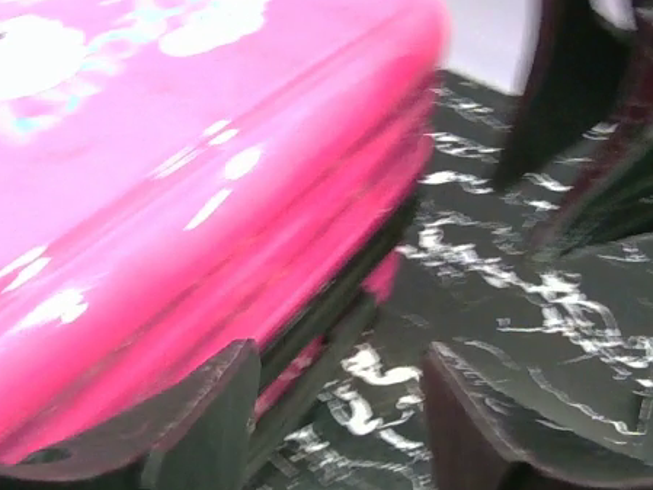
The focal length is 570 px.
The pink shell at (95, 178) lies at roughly 18.7cm from the camera.
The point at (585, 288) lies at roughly 47.8cm from the camera.
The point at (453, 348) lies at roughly 42.9cm from the camera.
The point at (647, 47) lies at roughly 18.7cm from the camera.
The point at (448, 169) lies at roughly 56.2cm from the camera.
